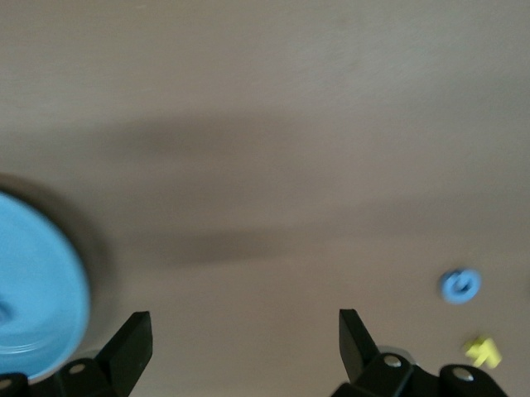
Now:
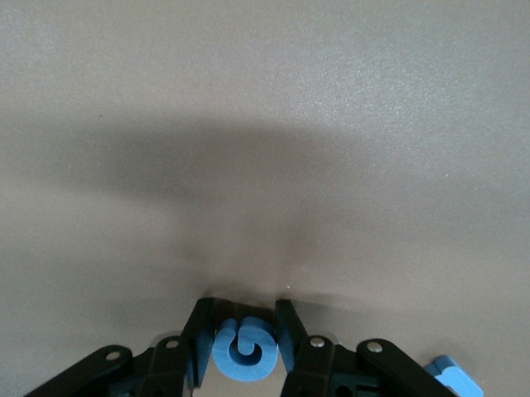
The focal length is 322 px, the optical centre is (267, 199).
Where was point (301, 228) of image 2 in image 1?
[479, 222]
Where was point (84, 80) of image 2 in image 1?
[364, 180]
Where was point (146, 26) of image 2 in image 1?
[394, 148]
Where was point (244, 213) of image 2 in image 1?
[450, 222]
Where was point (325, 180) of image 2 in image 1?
[488, 197]
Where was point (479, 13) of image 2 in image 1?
out of view
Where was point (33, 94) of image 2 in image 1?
[339, 192]
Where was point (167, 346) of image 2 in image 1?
on the gripper
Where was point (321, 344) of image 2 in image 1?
on the gripper
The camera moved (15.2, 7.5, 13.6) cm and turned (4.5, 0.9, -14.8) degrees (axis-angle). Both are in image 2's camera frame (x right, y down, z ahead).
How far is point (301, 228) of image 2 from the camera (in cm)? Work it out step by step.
Same point in image 1: (479, 222)
Lens distortion: small
Without the rotation = (479, 222) rotated by (-4.5, -0.9, 14.8) degrees = (459, 300)
Disparity in x = 459 - 301 = 158 px
Pixels from centre = 459 - 267 = 192 px
Depth = (focal length × move right - pixels from centre × move ahead) / disparity = (322 × 15.2 - 192 × 13.6) / 158 = (4894.4 - 2611.2) / 158 = 2283.2 / 158 = 14.5 cm
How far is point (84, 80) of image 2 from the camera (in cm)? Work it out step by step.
Same point in image 1: (364, 180)
Lens distortion: small
Without the rotation = (364, 180) rotated by (-4.5, -0.9, 14.8) degrees = (357, 230)
Disparity in x = 357 - 84 = 273 px
Pixels from centre = 357 - 267 = 90 px
Depth = (focal length × move right - pixels from centre × move ahead) / disparity = (322 × 15.2 - 90 × 13.6) / 273 = (4894.4 - 1224) / 273 = 3670.4 / 273 = 13.4 cm
